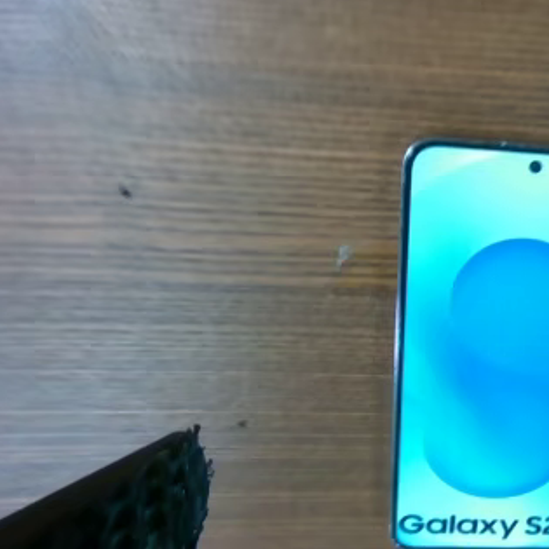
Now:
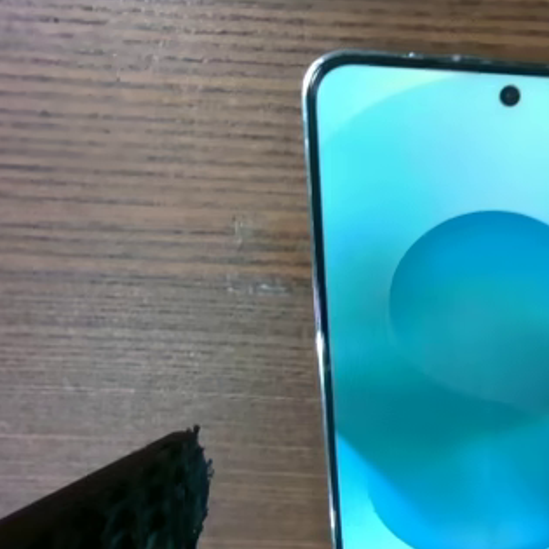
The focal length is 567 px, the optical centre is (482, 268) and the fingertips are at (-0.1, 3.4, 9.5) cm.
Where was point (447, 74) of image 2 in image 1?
[496, 152]
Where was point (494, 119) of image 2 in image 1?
[525, 181]
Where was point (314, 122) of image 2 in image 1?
[409, 182]
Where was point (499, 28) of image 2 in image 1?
[526, 123]
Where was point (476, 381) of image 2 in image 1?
[506, 357]
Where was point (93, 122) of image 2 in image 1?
[247, 180]
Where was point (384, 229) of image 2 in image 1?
[450, 250]
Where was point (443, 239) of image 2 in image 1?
[489, 257]
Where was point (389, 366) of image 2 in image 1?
[447, 347]
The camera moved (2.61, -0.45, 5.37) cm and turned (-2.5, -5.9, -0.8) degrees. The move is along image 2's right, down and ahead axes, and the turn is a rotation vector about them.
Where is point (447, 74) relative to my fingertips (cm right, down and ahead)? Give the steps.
Match in image 1: (496, 152)
Lens distortion: small
Corrected for the turn = (496, 152) rotated by (2.5, 5.9, 0.8) degrees = (557, 126)
Disparity in x = 557 - 447 = 110 px
Pixels from centre = 557 - 482 = 75 px
Depth = (focal length * move right - pixels from centre * move ahead) / disparity = (567 * 2.61 - 75 * 5.37) / 110 = (1479.87 - 402.75) / 110 = 1077.12 / 110 = 9.8 cm
Right of the camera = (x - centre x) * depth / focal length = (447 - 482) * 9.8 / 567 = -0.6 cm
Down from the camera = (y - centre y) * depth / focal length = (74 - 268) * 9.8 / 567 = -3.4 cm
Offset = (right, down, depth) - fingertips = (-0.6, -3.4, 9.8) - (-0.1, 3.4, 9.5) = (-0.5, -6.8, 0.3) cm
If I closed now, would that point be between the fingertips? no
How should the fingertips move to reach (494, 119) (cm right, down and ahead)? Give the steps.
Match in image 1: (525, 181)
Lens distortion: small
Corrected for the turn = (525, 181) rotated by (2.5, 5.9, 0.8) degrees = (586, 155)
Disparity in x = 586 - 494 = 92 px
Pixels from centre = 586 - 482 = 104 px
Depth = (focal length * move right - pixels from centre * move ahead) / disparity = (567 * 2.61 - 104 * 5.37) / 92 = (1479.87 - 558.48) / 92 = 921.39 / 92 = 10.0 cm
Right of the camera = (x - centre x) * depth / focal length = (494 - 482) * 10.0 / 567 = 0.2 cm
Down from the camera = (y - centre y) * depth / focal length = (119 - 268) * 10.0 / 567 = -2.6 cm
Offset = (right, down, depth) - fingertips = (0.2, -2.6, 10.0) - (-0.1, 3.4, 9.5) = (0.3, -6.0, 0.5) cm
If I closed now, would that point be between the fingertips? no
